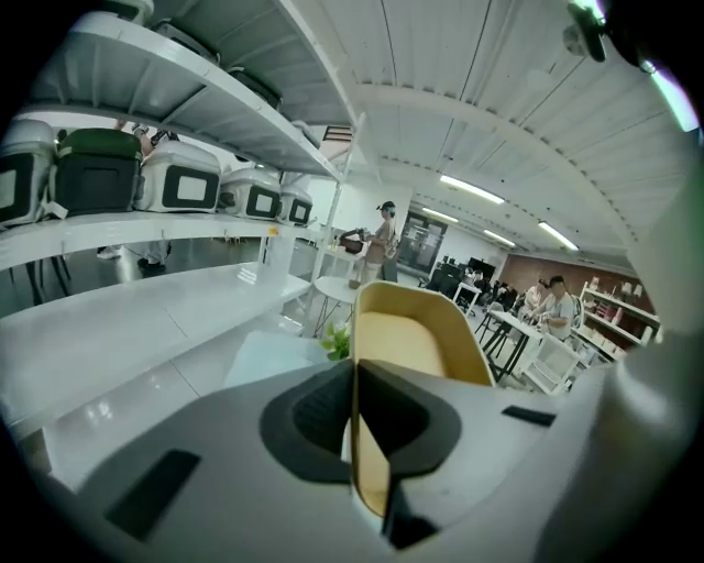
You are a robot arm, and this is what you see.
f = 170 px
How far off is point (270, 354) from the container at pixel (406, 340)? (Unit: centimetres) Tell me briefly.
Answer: The container at pixel (406, 340) and point (270, 354) are 51.5 cm apart.
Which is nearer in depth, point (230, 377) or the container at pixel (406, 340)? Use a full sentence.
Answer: Of the two, point (230, 377) and the container at pixel (406, 340), the one nearest the camera is the container at pixel (406, 340).
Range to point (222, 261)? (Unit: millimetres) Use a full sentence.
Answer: Relative to the camera, point (222, 261) sits at a depth of 2302 mm.
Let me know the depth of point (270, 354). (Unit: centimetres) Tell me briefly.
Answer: The z-distance from the camera to point (270, 354) is 49.4 cm.
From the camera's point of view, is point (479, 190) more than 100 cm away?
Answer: Yes
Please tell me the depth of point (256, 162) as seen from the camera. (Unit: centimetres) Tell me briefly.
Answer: The depth of point (256, 162) is 94.3 cm.
